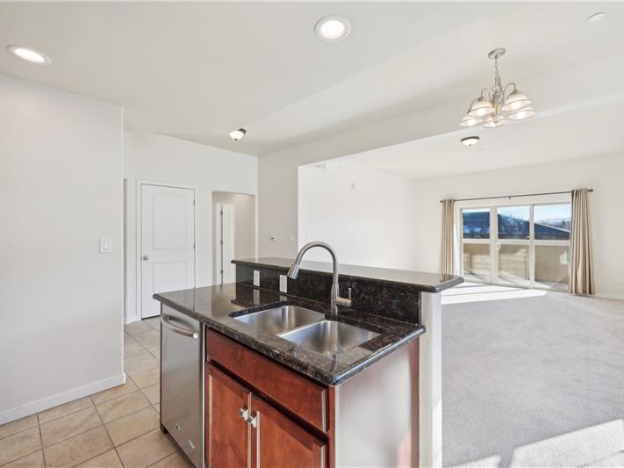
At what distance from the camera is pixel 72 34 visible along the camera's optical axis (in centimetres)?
152

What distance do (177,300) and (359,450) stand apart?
1.20m

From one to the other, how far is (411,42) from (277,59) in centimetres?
77

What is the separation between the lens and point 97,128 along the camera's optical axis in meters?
2.29

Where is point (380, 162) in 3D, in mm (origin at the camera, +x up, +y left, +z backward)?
(1460, -1401, -5985)

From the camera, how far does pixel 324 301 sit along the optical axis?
167 centimetres

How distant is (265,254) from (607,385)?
4.47 metres

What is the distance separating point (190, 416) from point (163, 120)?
2627 mm

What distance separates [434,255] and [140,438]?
7.26 meters

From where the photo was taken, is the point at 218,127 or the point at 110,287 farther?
the point at 218,127

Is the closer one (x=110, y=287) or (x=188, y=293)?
(x=188, y=293)

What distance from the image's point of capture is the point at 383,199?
679cm

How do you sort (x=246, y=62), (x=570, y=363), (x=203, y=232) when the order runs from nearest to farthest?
(x=246, y=62), (x=570, y=363), (x=203, y=232)

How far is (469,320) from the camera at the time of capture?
4.09 metres

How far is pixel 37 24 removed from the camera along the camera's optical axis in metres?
1.45

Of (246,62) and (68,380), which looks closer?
(246,62)

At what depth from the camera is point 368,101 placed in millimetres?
3062

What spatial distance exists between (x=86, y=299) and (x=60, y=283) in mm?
212

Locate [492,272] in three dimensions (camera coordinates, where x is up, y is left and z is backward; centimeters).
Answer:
(-90, -420, -681)

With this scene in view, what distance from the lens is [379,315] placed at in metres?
1.40

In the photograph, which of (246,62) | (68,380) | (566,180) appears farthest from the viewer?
(566,180)

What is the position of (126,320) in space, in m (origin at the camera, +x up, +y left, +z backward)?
(-1.13, 2.43, -3.78)

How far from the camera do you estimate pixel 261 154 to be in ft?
17.0
